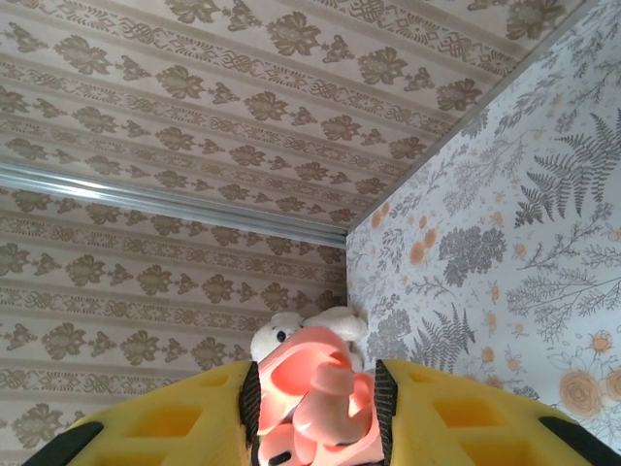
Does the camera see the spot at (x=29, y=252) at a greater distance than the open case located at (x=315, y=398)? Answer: Yep
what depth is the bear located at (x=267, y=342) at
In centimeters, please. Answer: 74.8 cm
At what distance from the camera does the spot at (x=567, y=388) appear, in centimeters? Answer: 37.1 cm
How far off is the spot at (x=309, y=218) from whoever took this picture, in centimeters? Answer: 96.7 cm
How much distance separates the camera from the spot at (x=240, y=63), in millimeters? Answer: 549 mm
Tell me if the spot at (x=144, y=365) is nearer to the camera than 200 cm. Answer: Yep
